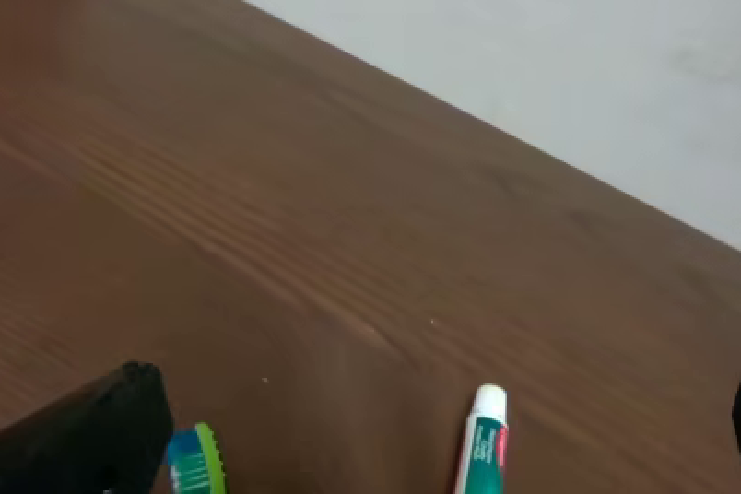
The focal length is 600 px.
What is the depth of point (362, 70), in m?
0.617
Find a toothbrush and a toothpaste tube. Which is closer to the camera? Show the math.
Toothbrush: pixel (198, 469), depth ≈ 22.7 cm
Toothpaste tube: pixel (482, 463), depth ≈ 26.7 cm
Depths: 22.7 < 26.7
Closer: toothbrush
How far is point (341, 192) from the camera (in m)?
0.432
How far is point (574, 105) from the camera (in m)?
0.602
